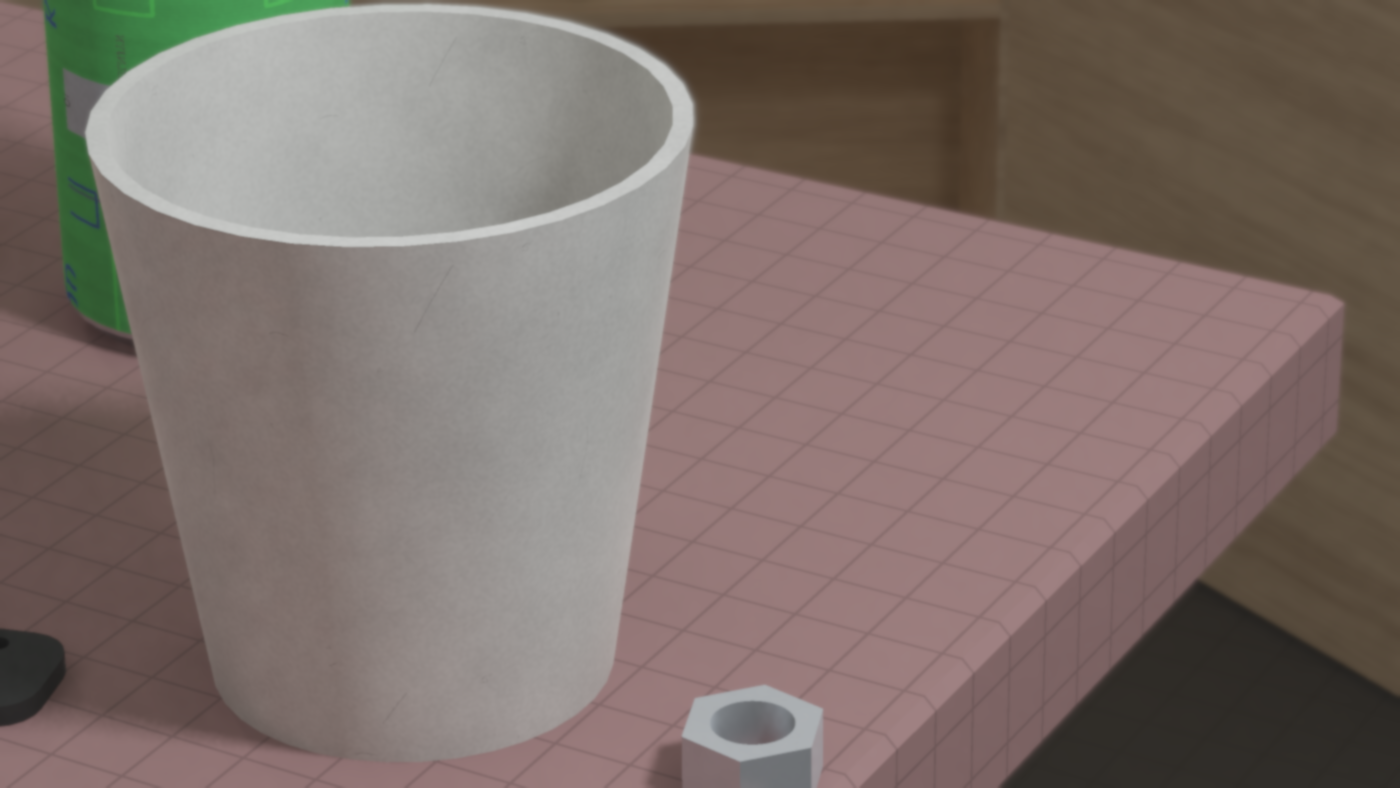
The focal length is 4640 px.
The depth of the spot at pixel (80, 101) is 797 millimetres.
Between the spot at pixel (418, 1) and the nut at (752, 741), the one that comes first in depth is the nut at (752, 741).
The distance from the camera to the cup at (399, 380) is 652 millimetres.
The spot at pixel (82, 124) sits 799 millimetres from the camera.
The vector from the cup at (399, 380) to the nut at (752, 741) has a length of 83 millimetres.
